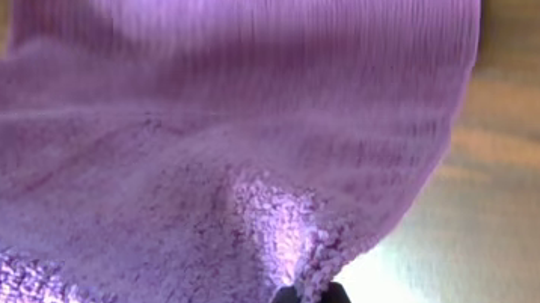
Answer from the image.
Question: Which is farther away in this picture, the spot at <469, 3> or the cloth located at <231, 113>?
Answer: The cloth located at <231, 113> sits farther back.

